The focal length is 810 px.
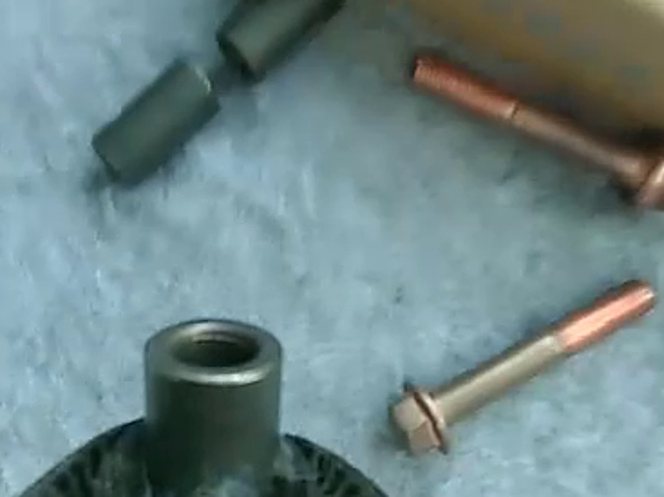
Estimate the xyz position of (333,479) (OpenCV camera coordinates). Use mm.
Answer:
(0, 32, 112)

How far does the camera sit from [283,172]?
9.03 inches

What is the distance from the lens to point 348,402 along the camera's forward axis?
8.55 inches

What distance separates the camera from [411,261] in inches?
8.88

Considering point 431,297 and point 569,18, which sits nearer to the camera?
point 569,18

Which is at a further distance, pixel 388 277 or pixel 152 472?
pixel 388 277

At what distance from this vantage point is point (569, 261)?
0.226m

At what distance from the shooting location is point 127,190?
0.227 meters

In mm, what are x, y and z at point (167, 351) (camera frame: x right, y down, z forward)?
(-23, 14, 110)

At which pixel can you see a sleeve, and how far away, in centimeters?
[210, 385], 10.4 centimeters

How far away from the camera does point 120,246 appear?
0.224 m

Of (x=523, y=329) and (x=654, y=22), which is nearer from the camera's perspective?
(x=654, y=22)

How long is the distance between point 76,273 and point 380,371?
88 millimetres

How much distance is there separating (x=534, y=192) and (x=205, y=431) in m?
0.149

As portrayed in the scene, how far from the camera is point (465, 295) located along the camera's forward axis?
224 millimetres

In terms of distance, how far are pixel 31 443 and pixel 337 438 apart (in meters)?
0.083

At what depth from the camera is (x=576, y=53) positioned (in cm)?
21.1
